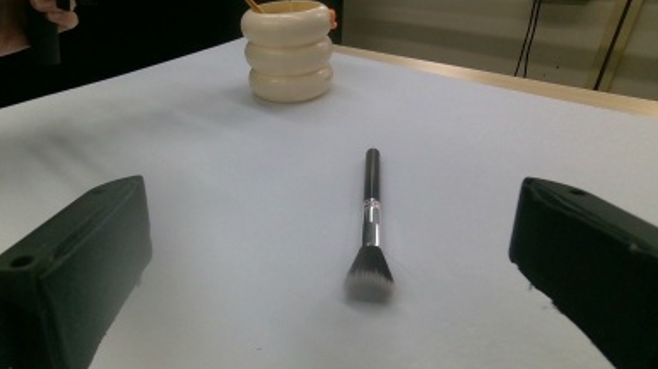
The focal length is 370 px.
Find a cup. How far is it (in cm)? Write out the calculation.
Pixel: (289, 48)
Opposite edges: (245, 54), (332, 48)
Size in pixels = sqrt((332 - 245)^2 + (54 - 48)^2) = 87 px
Actual size: about 9.9 cm
Depth = focal length * actual size / size in pixels = 370 * 9.9 / 87 = 42.1 cm
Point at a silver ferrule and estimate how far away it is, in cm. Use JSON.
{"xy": [371, 207], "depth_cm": 24.9}
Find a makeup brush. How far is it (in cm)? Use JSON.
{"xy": [370, 281], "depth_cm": 19.3}
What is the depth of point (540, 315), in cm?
18.4
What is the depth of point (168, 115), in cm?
43.0
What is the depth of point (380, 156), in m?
0.319
